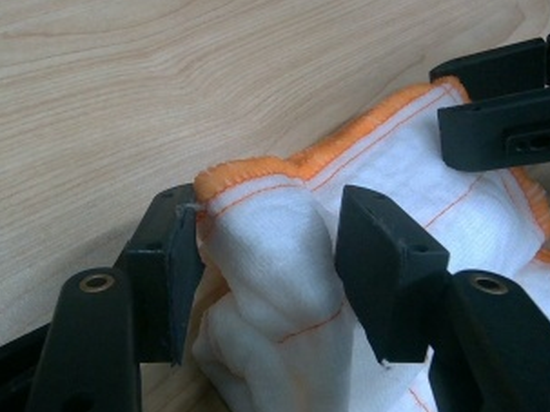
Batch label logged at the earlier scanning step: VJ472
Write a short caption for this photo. Robot grippers handling a white cloth
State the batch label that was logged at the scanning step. VJ472
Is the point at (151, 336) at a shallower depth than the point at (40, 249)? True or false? True
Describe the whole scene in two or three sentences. A white cloth with orange edging and thin orange stitched lines lies bunched up on a light wood-grain surface. Black gripper fingers reach in from the bottom of the view, on either side of a fold of the cloth. Another black gripper holds the cloth near its edge at the upper right.
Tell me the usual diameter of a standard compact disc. A standard compact disc is 12 centimetres in diameter.
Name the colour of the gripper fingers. Black
